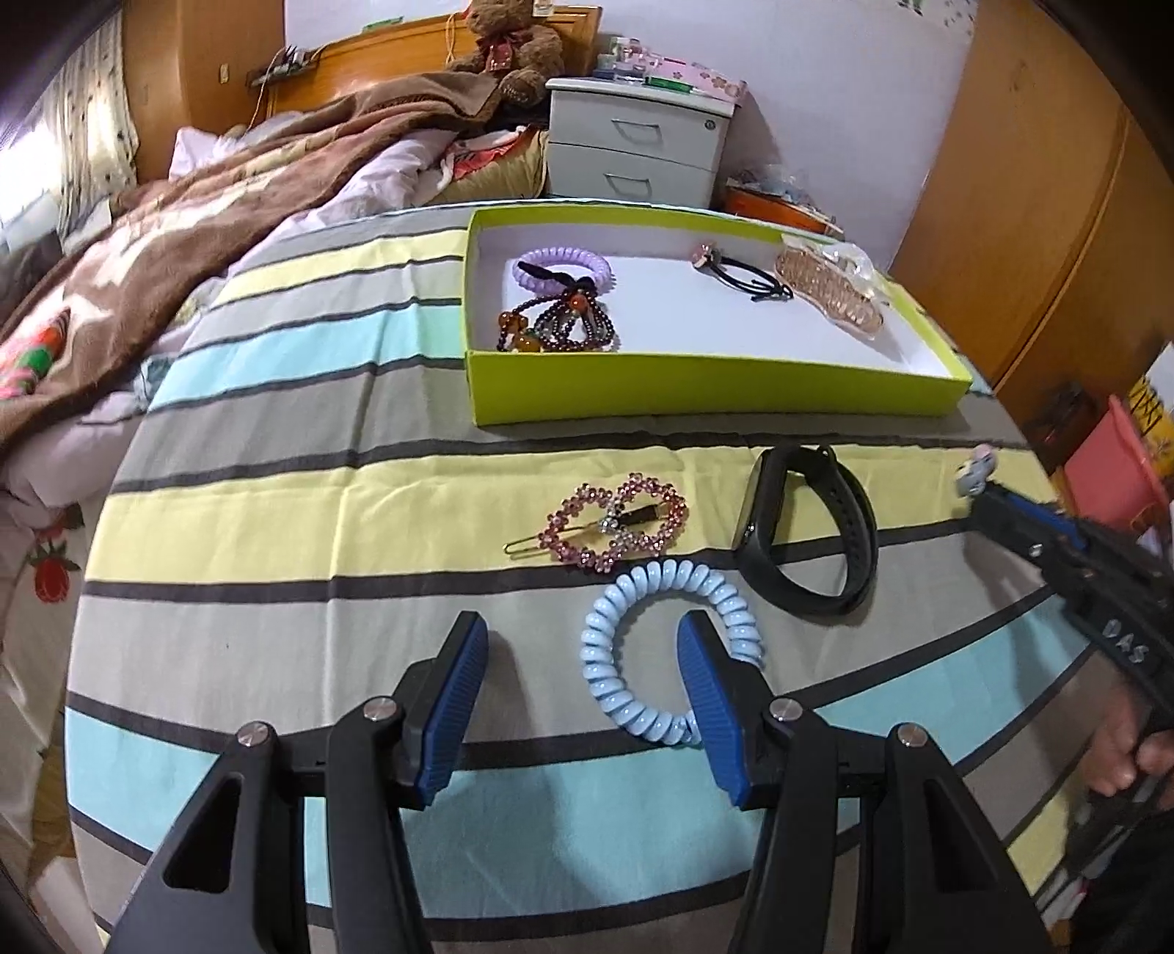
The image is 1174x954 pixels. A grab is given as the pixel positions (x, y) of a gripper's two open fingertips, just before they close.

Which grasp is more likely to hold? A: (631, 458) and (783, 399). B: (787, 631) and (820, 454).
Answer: B

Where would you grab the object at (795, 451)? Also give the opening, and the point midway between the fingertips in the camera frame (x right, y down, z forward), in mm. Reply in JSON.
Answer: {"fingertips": [[726, 449], [883, 613]], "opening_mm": 86, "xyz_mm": [82, 9, 148]}

